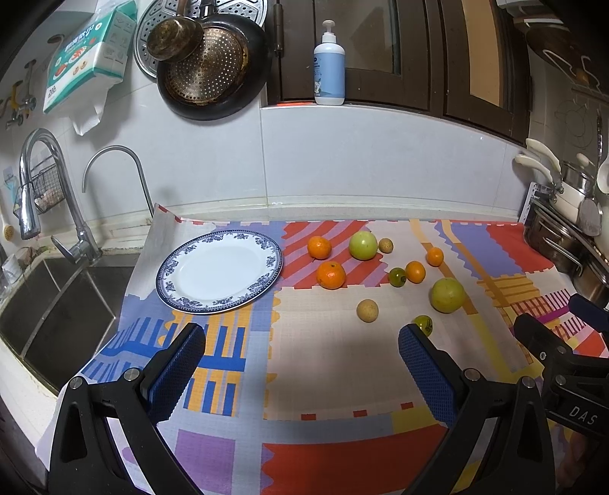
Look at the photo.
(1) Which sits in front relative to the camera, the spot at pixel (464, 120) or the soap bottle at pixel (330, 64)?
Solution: The soap bottle at pixel (330, 64)
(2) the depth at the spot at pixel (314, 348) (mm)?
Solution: Roughly 256 mm
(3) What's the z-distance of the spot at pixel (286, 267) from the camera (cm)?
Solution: Roughly 38.0 cm
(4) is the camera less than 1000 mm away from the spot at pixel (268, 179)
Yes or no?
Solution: Yes
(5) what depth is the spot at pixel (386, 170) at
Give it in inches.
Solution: Roughly 17.2 in
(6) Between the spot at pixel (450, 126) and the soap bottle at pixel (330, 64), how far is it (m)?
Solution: Roughly 0.277 m
